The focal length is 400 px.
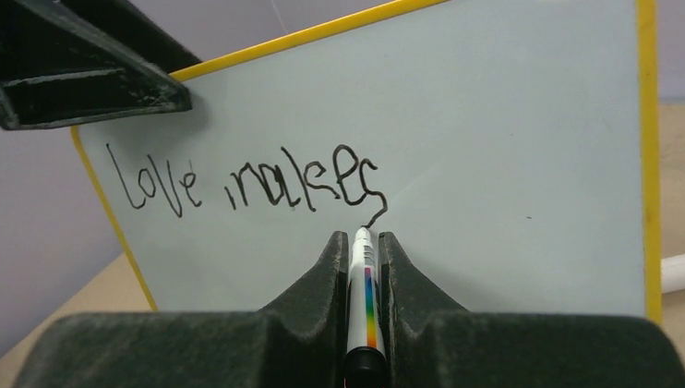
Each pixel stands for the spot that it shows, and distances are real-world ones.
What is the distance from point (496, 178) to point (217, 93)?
15.8 cm

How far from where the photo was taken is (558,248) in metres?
0.17

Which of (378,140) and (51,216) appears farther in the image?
(51,216)

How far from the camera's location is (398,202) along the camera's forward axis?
0.20 meters

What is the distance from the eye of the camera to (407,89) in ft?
0.59

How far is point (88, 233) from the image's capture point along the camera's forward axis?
667 millimetres

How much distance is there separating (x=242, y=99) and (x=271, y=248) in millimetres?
91

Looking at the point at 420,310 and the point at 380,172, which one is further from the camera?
the point at 380,172

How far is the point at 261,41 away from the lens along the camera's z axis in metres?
0.84

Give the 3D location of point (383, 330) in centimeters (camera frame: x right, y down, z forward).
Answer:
(1.0, 3.4, 9.9)

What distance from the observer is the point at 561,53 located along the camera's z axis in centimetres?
14.9

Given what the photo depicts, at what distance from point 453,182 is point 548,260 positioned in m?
0.06

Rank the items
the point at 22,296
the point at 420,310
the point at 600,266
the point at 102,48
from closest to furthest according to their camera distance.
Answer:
the point at 420,310
the point at 600,266
the point at 102,48
the point at 22,296

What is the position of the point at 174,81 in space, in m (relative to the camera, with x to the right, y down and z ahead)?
(-0.089, -0.060, 0.220)

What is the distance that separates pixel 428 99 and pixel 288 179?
0.300 feet

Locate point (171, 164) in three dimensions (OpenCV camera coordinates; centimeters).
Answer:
(-11.0, -1.9, 26.6)

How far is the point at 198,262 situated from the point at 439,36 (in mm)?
221

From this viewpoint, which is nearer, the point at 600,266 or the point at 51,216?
the point at 600,266

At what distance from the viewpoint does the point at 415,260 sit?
207mm

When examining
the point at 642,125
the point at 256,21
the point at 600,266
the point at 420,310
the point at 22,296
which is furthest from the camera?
the point at 256,21

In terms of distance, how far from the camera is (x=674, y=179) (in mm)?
374

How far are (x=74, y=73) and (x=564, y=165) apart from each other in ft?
0.77

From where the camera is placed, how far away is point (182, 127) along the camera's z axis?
0.823 ft
